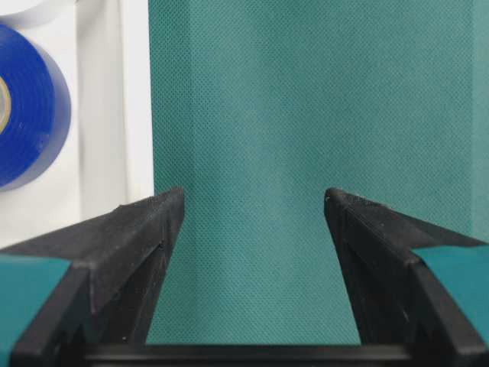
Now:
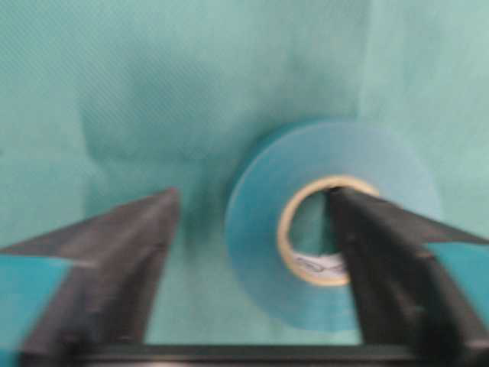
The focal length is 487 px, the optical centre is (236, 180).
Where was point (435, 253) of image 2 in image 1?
on the gripper
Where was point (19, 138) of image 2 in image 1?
out of view
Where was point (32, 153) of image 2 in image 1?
out of view
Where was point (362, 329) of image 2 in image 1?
on the gripper
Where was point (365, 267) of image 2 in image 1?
on the gripper
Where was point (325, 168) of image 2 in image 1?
out of view
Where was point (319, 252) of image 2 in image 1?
out of view
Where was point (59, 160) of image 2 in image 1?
out of view
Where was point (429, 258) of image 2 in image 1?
on the gripper
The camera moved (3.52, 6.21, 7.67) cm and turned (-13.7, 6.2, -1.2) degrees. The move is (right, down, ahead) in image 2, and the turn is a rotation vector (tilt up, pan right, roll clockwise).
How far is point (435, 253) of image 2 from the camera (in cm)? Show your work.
Same point in image 1: it moves with the camera, so can't triangulate
Estimated depth: about 9.7 cm
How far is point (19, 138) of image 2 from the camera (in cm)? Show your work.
Same point in image 1: out of view, so can't triangulate
Estimated depth: about 15.9 cm
